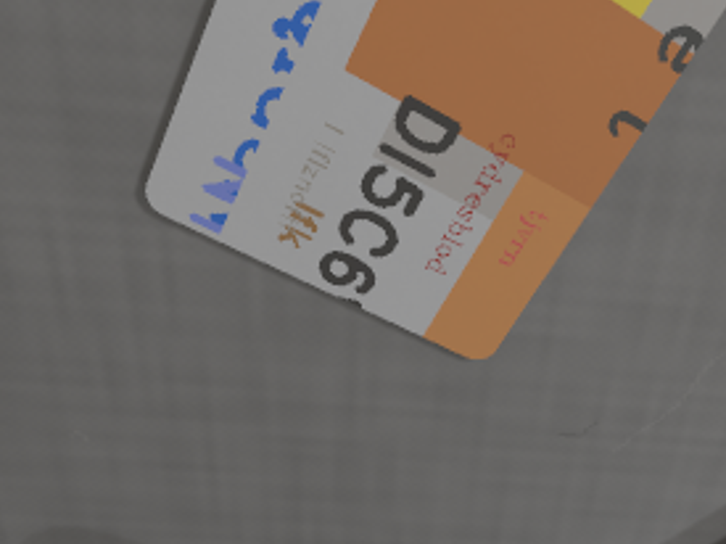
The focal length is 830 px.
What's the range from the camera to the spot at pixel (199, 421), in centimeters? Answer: 13.7 cm.
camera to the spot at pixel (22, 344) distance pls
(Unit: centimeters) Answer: 13.4 cm.
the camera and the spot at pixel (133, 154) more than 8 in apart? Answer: No.
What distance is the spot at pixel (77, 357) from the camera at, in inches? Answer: 5.3 in.
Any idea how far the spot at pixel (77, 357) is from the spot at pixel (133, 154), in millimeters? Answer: 35 mm.
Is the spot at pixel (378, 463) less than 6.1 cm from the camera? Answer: No.
